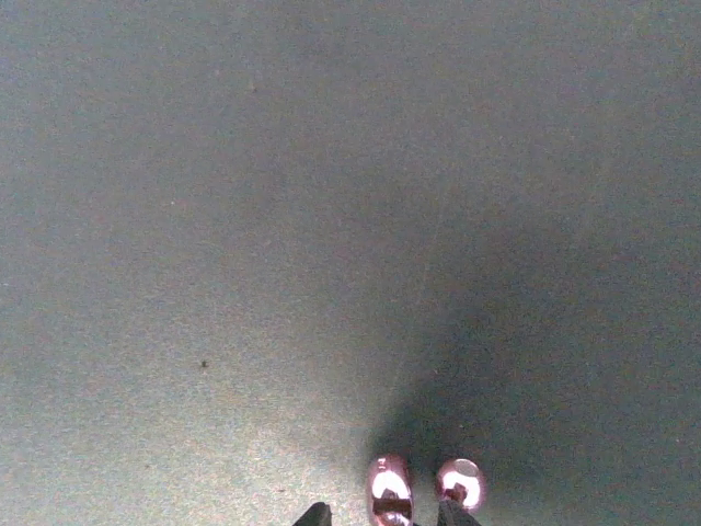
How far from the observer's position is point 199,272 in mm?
141

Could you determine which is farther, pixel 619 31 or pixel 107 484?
pixel 107 484

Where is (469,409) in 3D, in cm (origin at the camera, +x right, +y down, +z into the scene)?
(3.1, 3.8, 12.0)

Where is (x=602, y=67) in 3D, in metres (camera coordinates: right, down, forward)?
(0.066, -0.051, 0.120)

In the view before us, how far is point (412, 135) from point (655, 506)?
111 mm

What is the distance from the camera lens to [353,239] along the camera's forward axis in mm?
131

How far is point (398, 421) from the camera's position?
12.4cm

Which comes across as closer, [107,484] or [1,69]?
[107,484]

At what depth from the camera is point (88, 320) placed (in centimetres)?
14.7

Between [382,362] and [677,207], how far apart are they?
8.4cm

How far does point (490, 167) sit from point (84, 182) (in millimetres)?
124

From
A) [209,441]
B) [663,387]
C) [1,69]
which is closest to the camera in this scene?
[663,387]

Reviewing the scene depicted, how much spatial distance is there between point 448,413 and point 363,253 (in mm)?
48

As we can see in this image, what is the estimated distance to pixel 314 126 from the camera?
13.7 cm

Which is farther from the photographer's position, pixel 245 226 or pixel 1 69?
pixel 1 69

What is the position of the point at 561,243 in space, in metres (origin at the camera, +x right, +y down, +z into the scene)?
(0.054, -0.005, 0.119)

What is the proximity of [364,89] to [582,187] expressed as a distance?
6.5 centimetres

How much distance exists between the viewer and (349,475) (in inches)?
4.94

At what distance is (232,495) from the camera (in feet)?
0.433

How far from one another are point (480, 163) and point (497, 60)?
0.029 metres

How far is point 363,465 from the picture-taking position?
0.410 ft

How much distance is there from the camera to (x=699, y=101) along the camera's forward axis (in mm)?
114

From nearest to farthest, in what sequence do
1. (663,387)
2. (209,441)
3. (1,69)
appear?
(663,387) → (209,441) → (1,69)
